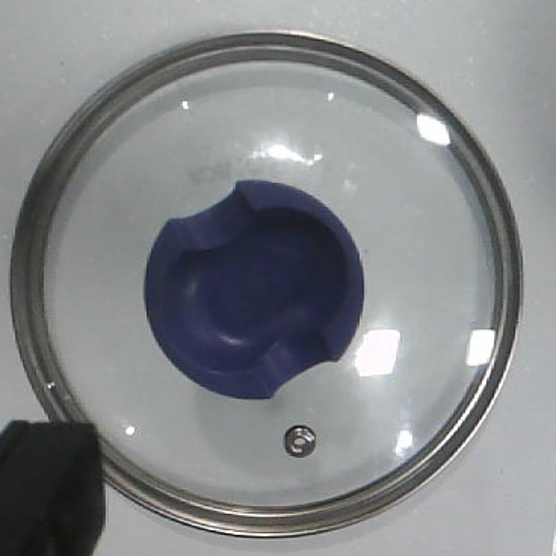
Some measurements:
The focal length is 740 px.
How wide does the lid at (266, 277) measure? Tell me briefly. The lid at (266, 277) measures 174 millimetres across.
